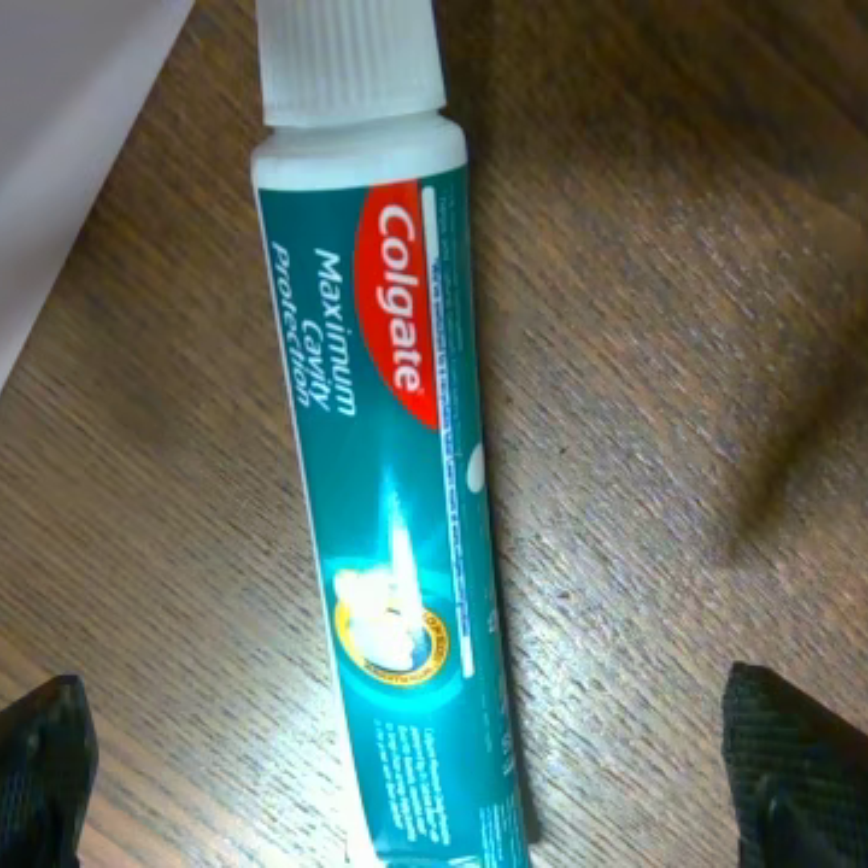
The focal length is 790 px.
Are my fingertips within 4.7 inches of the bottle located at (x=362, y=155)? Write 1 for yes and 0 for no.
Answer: 1
